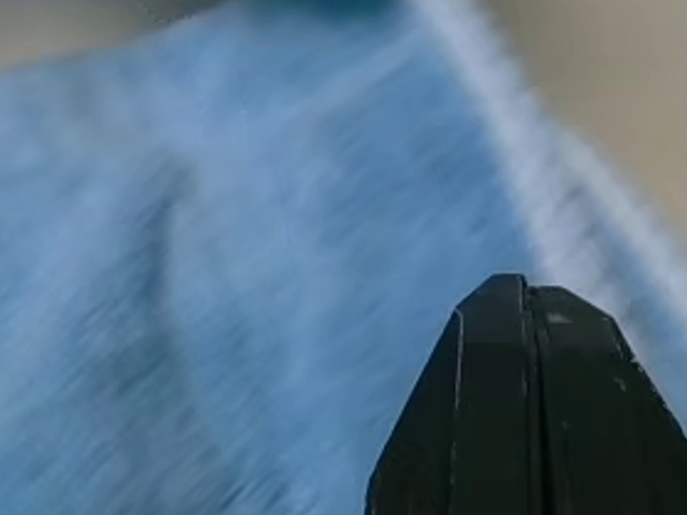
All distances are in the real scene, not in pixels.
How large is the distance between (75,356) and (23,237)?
0.031m

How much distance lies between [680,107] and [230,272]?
124mm

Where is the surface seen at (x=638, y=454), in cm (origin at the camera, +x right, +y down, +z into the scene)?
(2.6, 1.7, 8.4)

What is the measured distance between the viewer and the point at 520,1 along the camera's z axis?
25.5 cm

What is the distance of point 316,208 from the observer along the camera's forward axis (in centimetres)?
17.3

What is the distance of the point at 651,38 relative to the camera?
246 millimetres

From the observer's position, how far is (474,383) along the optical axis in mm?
95

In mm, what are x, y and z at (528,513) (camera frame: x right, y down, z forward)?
(15, 21, 79)

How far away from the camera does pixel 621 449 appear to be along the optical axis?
0.278 feet

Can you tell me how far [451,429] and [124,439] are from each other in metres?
0.073

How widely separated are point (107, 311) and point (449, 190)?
0.062m

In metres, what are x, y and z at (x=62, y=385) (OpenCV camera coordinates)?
(-0.043, 0.020, 0.155)

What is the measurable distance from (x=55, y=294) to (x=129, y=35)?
102 mm

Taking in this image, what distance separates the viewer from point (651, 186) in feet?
0.697

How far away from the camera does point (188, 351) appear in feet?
0.522

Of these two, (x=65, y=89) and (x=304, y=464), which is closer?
(x=304, y=464)

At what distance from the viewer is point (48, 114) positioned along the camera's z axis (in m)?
0.196

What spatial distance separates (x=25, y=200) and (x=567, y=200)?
0.323 ft

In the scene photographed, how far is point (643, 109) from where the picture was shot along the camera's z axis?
22.8 cm
